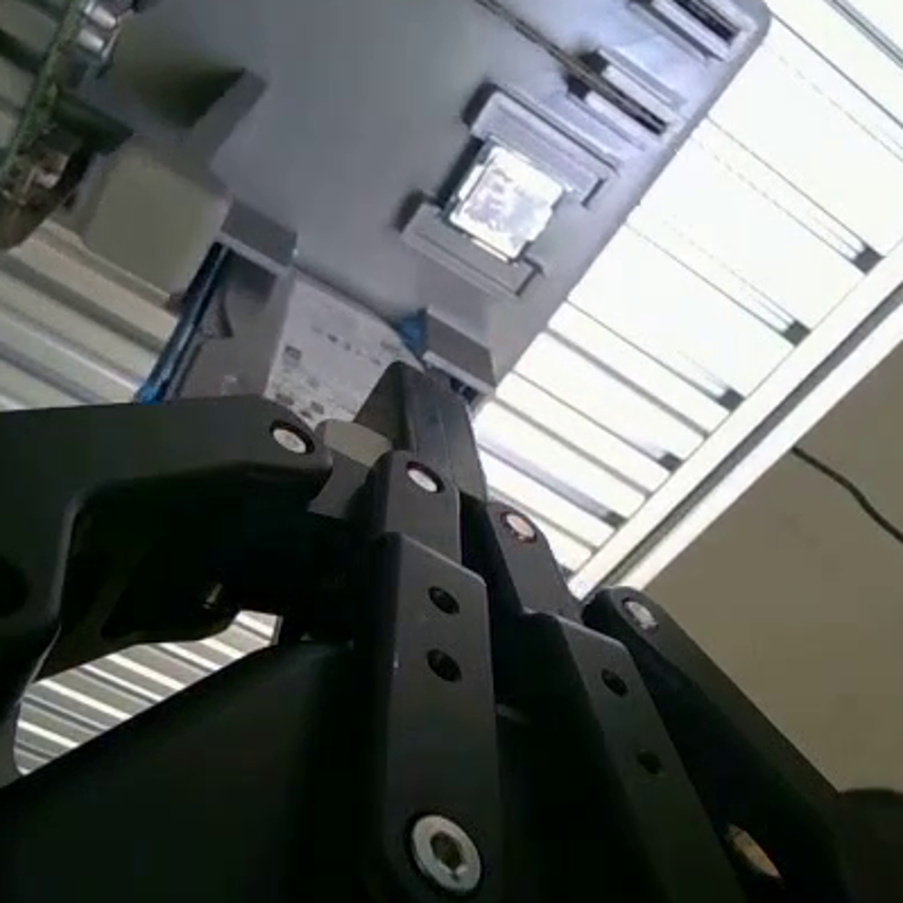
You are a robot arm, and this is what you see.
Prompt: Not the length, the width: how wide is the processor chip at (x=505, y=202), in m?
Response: 0.04 meters.

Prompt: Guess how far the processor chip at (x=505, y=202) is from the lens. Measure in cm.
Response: 33 centimeters.

